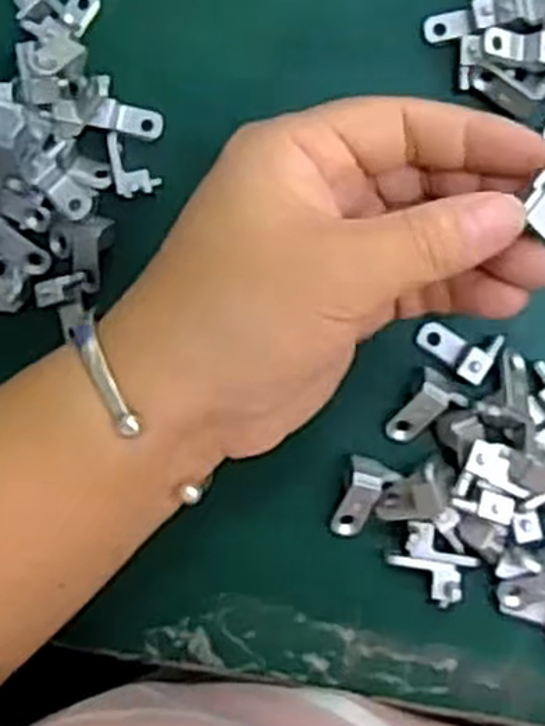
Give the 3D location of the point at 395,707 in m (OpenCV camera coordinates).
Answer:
(0.038, 0.104, 0.314)

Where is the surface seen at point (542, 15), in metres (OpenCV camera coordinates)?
(0.084, -0.108, 0.287)

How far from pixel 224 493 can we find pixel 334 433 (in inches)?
1.63

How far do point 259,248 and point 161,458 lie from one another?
2.33 inches

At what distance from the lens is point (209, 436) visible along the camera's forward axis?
0.251 m

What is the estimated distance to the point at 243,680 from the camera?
1.034 feet

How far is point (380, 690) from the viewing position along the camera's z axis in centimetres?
31.3

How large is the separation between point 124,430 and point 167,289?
3.6cm

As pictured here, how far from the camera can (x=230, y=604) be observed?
317 millimetres

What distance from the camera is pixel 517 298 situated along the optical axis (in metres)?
0.258

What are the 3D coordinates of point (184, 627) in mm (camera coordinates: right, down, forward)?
(-28, 82, 318)

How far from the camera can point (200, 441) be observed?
251mm

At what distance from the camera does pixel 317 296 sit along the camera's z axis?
0.755 feet

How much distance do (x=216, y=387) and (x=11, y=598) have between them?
0.253 feet

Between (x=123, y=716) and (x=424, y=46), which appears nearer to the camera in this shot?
(x=123, y=716)

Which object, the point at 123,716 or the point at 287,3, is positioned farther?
the point at 287,3

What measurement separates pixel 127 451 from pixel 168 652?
0.102 m

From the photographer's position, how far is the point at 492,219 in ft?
0.795

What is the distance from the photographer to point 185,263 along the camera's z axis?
0.240m

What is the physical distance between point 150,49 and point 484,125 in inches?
4.84
